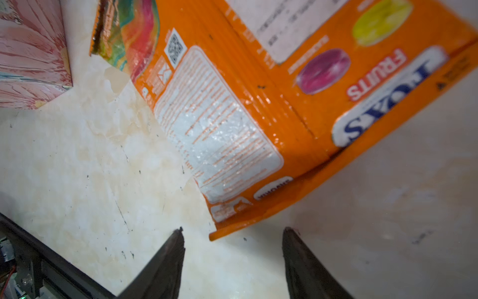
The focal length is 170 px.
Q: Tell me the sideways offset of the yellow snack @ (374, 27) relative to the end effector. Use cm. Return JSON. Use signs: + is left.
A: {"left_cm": -5.0}
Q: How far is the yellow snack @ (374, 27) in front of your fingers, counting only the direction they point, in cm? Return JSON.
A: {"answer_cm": 0.6}
